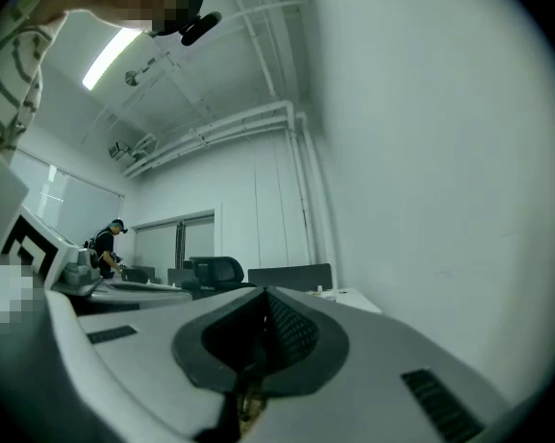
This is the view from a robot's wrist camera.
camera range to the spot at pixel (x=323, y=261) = 141.6 cm
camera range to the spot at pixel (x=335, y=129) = 128.7 cm
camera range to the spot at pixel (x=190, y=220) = 201.2 cm
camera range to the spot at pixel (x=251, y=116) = 173.5 cm
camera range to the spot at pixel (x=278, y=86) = 162.2 cm
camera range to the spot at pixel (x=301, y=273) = 132.4 cm
